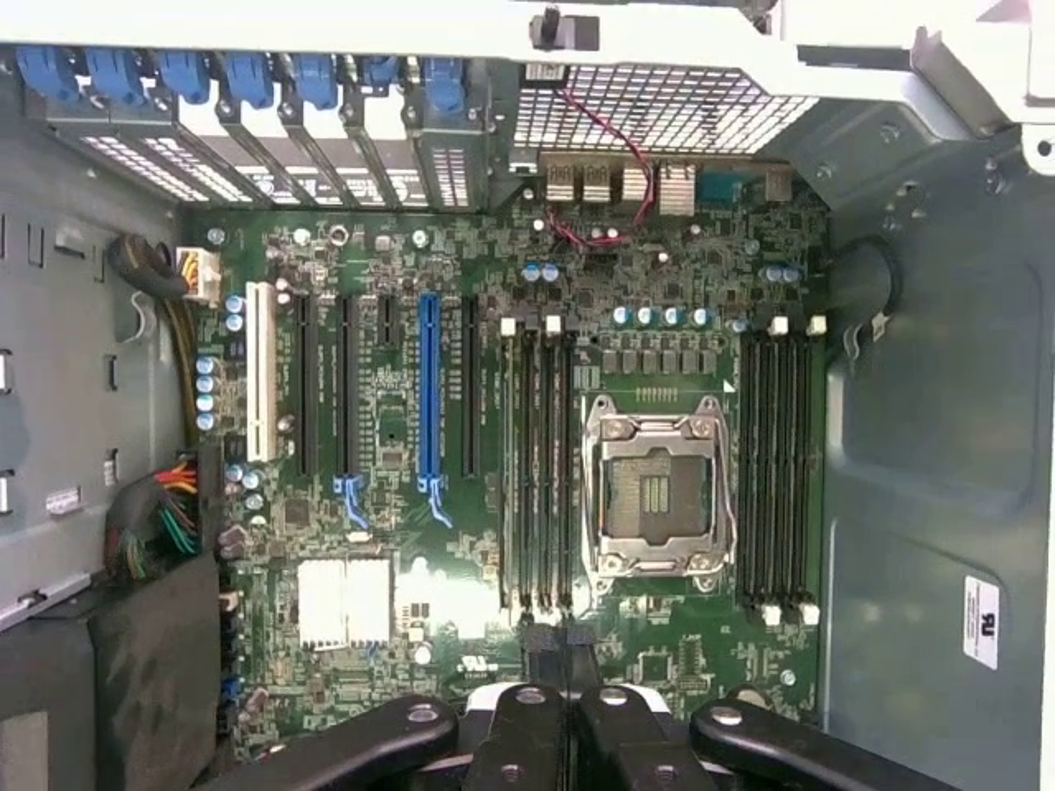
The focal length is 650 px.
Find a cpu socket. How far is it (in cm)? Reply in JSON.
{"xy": [656, 498], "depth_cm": 33.6}
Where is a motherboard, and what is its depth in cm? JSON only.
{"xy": [488, 427], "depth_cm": 33.2}
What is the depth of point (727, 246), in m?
0.337
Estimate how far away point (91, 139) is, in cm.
22.6
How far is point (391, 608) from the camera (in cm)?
33.1
